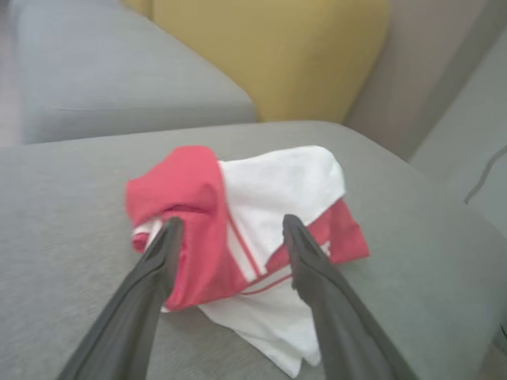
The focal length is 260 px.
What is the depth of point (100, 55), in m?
0.66
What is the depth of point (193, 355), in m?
0.18
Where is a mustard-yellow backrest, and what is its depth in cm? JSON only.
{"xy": [296, 48], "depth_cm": 65.8}
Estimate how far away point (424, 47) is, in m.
0.68
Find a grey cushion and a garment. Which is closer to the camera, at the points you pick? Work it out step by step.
Grey cushion: at (16, 257), depth ≈ 20.4 cm
Garment: at (232, 198), depth ≈ 18.2 cm
Depths: 18.2 < 20.4
Closer to the camera: garment
